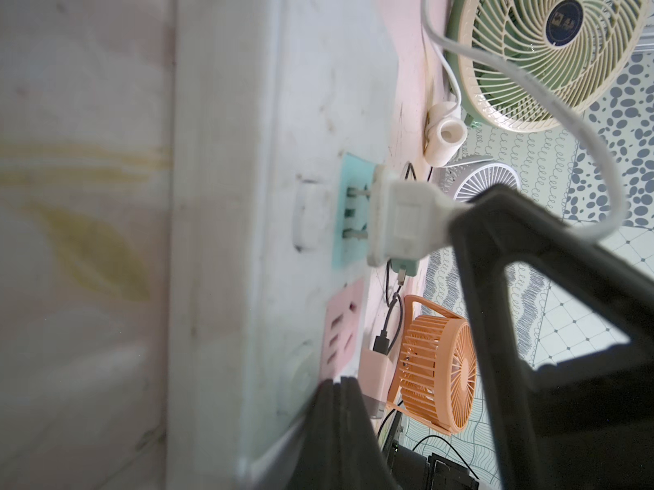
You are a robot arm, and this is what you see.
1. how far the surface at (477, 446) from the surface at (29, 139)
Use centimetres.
95.2 cm
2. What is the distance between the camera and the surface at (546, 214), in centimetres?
6.3 cm
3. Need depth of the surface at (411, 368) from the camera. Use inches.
14.1 in
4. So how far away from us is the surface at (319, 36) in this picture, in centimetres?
5.9 cm
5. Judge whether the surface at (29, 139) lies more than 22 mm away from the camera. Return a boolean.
True
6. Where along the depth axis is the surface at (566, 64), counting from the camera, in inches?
13.3 in
